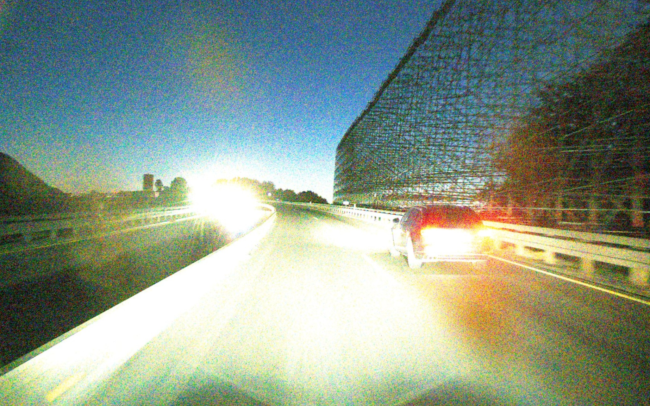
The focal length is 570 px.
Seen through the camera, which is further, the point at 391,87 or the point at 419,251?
the point at 391,87

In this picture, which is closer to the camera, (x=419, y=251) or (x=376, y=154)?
(x=419, y=251)

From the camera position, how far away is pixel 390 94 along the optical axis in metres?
66.3

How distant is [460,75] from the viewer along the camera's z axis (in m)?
40.5

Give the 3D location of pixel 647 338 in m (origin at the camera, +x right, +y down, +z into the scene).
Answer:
(3.69, 1.49, 6.48)

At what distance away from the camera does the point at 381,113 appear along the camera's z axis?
243ft

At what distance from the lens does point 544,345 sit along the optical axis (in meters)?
6.19

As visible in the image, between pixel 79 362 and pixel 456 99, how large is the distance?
136ft

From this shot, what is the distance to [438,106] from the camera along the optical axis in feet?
158

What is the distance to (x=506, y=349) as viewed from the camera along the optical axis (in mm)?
6102

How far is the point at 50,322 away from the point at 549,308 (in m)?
6.84

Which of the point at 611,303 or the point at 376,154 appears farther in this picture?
the point at 376,154

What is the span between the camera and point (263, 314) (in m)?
7.72

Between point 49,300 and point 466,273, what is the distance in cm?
801

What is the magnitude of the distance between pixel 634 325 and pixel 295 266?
25.1 feet

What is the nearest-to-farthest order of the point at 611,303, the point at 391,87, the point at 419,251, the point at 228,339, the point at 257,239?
the point at 228,339 < the point at 611,303 < the point at 419,251 < the point at 257,239 < the point at 391,87

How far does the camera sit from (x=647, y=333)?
265 inches

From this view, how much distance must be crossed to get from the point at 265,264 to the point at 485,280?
16.9ft

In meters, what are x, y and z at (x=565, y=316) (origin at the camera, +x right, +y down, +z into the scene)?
(3.29, 1.48, 7.74)

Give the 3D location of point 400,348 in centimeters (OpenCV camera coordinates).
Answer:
(79, 146, 598)

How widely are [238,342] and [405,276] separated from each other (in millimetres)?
5967

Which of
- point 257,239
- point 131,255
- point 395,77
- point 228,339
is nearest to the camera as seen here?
point 228,339

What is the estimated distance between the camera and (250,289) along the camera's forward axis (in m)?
9.80
